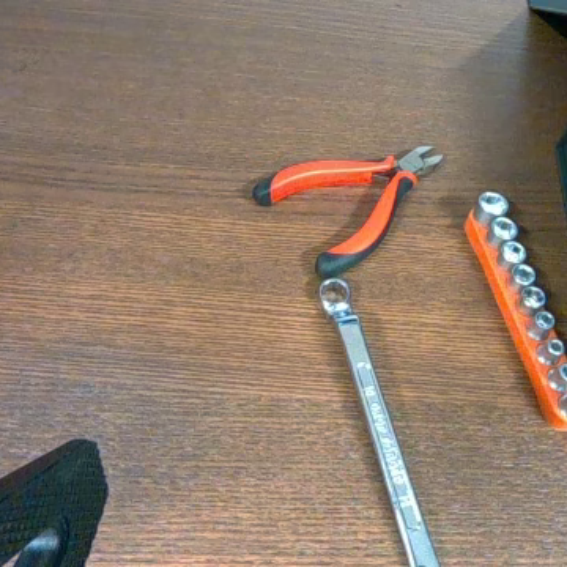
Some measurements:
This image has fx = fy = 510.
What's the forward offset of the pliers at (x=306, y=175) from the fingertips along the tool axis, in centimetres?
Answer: ~20.3 centimetres
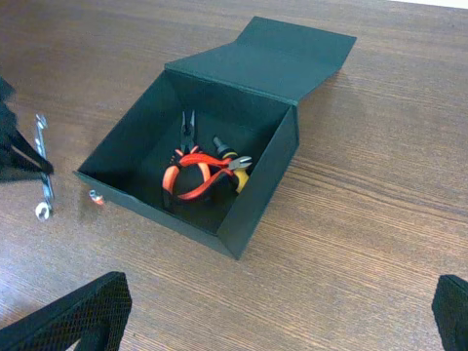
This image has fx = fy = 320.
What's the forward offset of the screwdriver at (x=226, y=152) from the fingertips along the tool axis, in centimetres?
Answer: ~32.4 centimetres
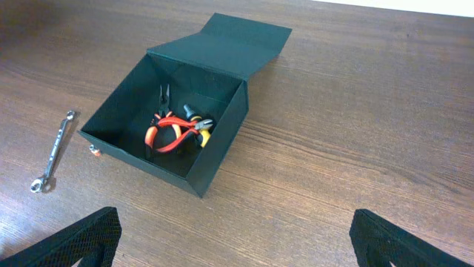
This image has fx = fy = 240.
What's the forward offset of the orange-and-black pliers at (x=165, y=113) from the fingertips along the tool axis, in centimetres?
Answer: ~34.7 centimetres
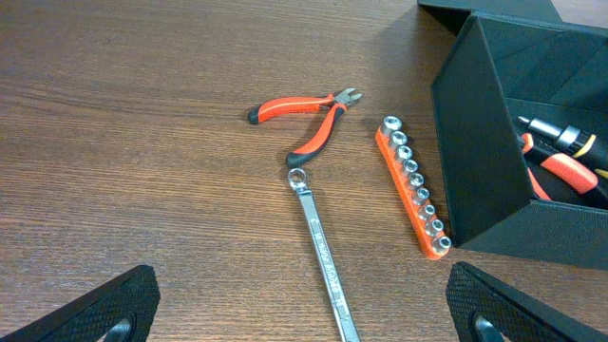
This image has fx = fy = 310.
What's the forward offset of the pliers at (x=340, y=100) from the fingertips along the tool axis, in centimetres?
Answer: ~21.9 centimetres
